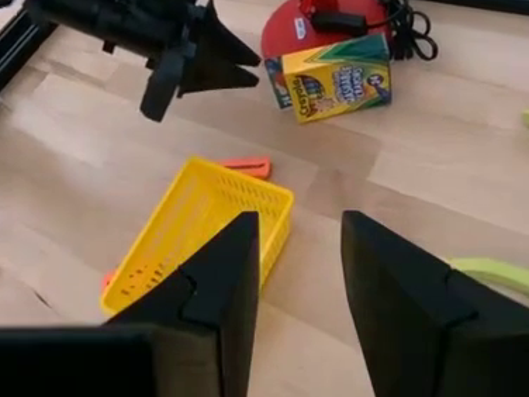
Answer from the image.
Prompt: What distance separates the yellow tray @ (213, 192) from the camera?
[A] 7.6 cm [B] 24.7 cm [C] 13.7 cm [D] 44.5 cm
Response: D

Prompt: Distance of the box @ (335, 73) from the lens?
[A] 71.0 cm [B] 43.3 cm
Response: B

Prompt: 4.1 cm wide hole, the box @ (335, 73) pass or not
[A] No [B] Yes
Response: A

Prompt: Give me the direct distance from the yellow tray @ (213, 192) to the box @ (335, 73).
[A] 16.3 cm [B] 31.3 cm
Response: A

